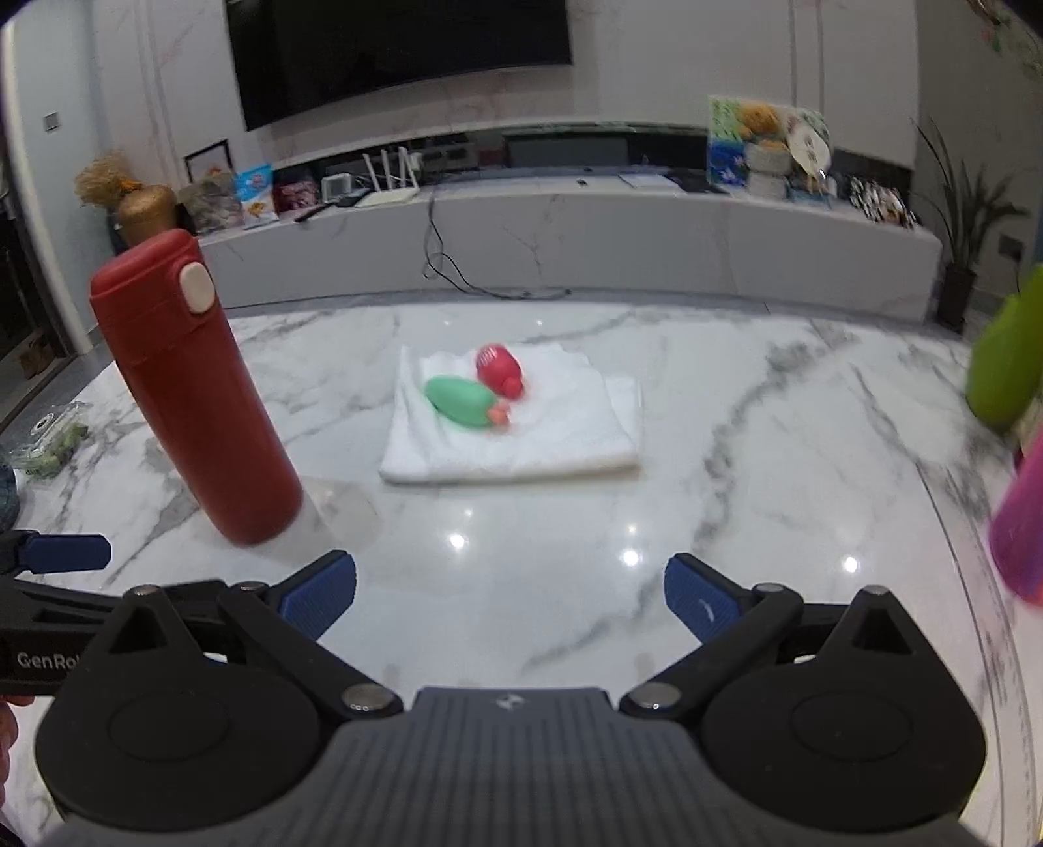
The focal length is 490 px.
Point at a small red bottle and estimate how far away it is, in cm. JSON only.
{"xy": [154, 298], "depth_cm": 16.3}
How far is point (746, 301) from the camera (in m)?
1.316
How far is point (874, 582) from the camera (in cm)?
19.4
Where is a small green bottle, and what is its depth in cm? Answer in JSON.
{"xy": [465, 401], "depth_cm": 30.3}
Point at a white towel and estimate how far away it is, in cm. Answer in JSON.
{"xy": [577, 421], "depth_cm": 29.9}
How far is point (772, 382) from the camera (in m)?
0.330
